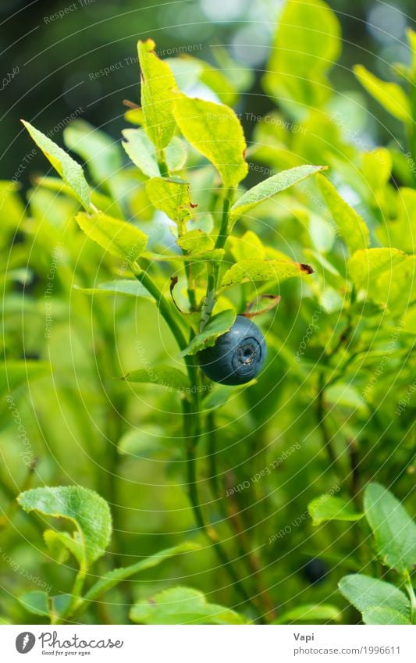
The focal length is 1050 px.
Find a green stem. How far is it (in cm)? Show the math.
Position in the image: (192, 425)
Edge pixels: (133, 264), (255, 608)
Apparent size = sqrt((255 - 133)^2 + (608 - 264)^2) = 365 px
True size ≈ 4.4 cm
Distance = focal length * true size / apparent size = 1050 * 4.4 / 365 = 12.7 cm
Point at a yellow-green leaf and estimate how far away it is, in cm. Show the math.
Position in the image: (183, 608)
Edge pixels: (133, 607), (245, 619)
Apparent size = sqrt((245 - 133)^2 + (619 - 607)^2) = 113 px
True size ≈ 1.3 cm
Distance = focal length * true size / apparent size = 1050 * 1.3 / 113 = 12.1 cm
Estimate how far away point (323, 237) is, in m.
0.148
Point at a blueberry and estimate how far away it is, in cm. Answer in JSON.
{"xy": [235, 354], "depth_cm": 11.4}
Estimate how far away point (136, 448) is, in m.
0.153
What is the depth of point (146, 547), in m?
0.175
